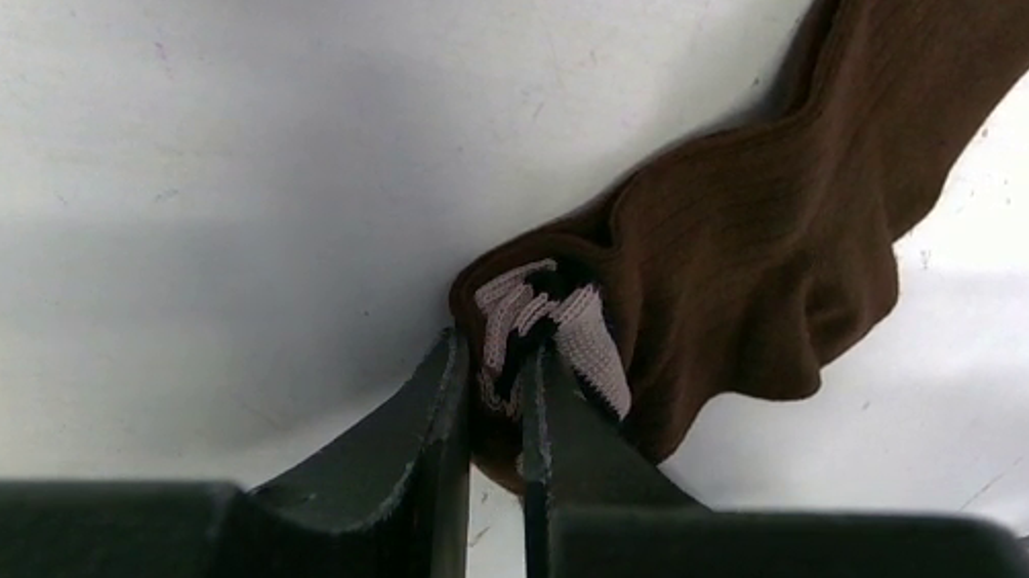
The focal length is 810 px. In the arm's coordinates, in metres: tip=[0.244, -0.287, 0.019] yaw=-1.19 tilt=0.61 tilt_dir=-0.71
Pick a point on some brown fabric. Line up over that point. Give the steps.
Brown fabric: at (741, 259)
Where the gripper would land: (476, 318)
Gap right in the picture ≈ 0.060 m
Gap up in the picture ≈ -0.001 m
Picture right, in the arm's axes = (cos(yaw), sin(yaw)) = (cos(-1.19), sin(-1.19)) = (0.372, -0.928)
Picture up, in the arm's axes = (-sin(yaw), cos(yaw)) = (0.928, 0.372)
Move = gap right × picture right + gap up × picture up = 0.060 × (0.372, -0.928) + (-0.001) × (0.928, 0.372) = (0.021, -0.056) m
Target = tip + move = (0.244, -0.287) + (0.021, -0.056) = (0.265, -0.343) m
Length of the move = √(0.021² + (-0.056)²) = 0.060 m
Already lined up (within 0.02 m)? 0.060 ≥ 0.02, so no
